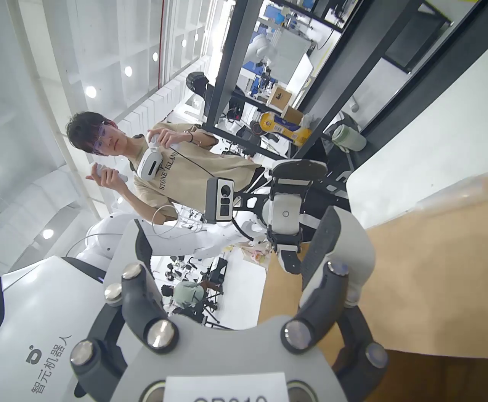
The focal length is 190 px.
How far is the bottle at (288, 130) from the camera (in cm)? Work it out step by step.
Real size: about 17.6 cm
Edge pixels: (260, 117), (307, 139)
Size in the image = sqrt((307 - 260)^2 + (139 - 117)^2) = 52 px
Depth = focal length * real size / size in the image = 190 * 17.6 / 52 = 64.3 cm
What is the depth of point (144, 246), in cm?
10.3
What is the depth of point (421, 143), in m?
0.33
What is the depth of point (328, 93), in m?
0.58
